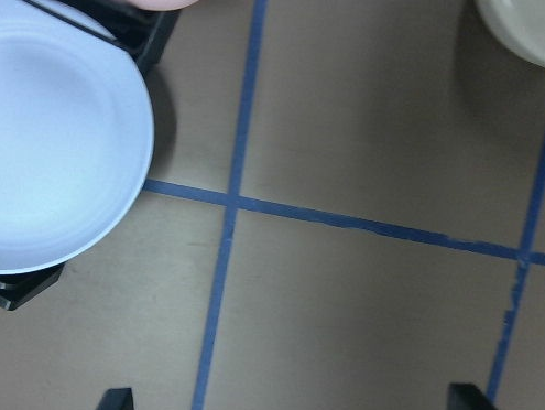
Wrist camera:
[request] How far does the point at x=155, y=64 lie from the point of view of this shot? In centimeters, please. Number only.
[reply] 40.3
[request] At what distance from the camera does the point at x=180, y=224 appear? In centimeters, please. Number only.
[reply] 42.0
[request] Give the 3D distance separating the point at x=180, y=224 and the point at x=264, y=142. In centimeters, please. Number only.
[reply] 9.7
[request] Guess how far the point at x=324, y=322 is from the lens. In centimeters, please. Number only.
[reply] 43.2
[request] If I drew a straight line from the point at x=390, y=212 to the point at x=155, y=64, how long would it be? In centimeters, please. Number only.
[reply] 22.3
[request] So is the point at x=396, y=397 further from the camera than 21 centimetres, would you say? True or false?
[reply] True
